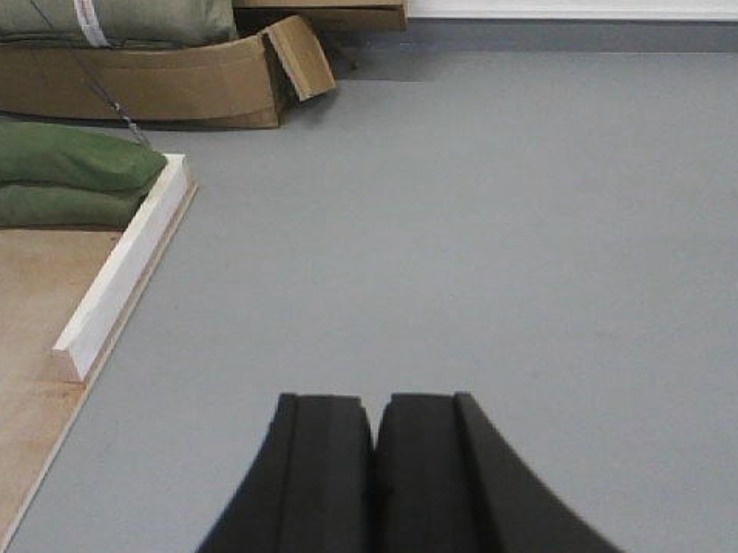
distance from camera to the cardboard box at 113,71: 200 centimeters.
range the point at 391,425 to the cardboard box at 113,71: 206 centimeters.
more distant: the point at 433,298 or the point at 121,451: The point at 433,298.
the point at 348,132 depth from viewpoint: 208 centimeters.
